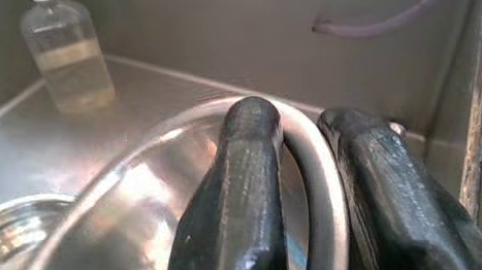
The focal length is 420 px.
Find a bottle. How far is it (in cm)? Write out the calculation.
Pixel: (58, 29)
Edge pixels: (32, 53), (94, 33)
Size in pixels = √((94 − 32)² + (53 − 33)²) = 65 px
Actual size ≈ 7.2 cm
Depth = focal length × actual size / size in pixels = 420 × 7.2 / 65 = 46.5 cm
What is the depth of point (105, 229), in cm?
15.4
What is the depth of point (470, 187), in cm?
13.4
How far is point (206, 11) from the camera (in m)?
0.477
